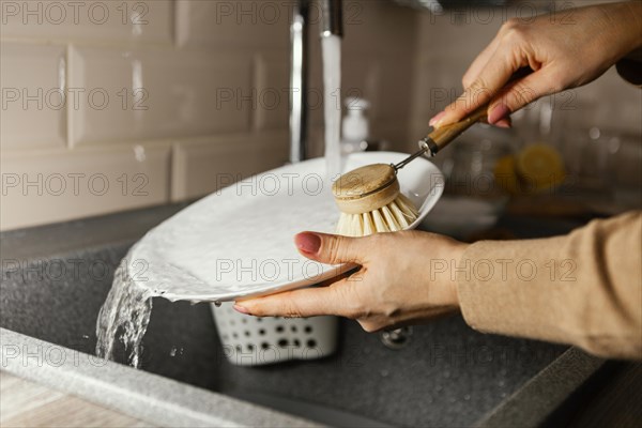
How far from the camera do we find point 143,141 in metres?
0.93

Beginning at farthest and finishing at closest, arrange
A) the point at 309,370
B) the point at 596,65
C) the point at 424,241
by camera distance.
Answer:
the point at 309,370
the point at 596,65
the point at 424,241

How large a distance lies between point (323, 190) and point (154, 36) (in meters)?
0.30

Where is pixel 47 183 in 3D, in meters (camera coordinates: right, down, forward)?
(-0.29, -0.03, 0.82)

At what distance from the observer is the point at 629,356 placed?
0.45 metres

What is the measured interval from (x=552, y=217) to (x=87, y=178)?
0.68 m

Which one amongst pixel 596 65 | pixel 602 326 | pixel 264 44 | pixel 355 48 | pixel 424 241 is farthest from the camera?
pixel 355 48

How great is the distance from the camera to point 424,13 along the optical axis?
161 cm

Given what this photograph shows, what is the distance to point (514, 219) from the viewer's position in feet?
3.73

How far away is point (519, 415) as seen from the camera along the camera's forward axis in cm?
45

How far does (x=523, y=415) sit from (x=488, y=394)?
388 millimetres

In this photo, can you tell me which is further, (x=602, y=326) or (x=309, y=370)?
(x=309, y=370)

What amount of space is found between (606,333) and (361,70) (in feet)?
3.29

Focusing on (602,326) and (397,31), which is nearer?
(602,326)

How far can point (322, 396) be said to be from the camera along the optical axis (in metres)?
0.90

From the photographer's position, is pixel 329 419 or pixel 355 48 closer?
pixel 329 419

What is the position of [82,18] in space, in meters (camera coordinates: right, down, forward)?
(-0.25, -0.21, 0.83)

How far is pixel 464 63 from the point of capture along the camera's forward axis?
1587 millimetres

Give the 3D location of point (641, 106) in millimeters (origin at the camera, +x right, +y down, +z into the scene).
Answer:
(599, -201, 1456)

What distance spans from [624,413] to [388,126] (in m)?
1.06

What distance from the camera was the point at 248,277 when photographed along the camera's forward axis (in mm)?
606

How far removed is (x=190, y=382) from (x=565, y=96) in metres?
0.99

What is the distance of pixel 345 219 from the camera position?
25.3 inches
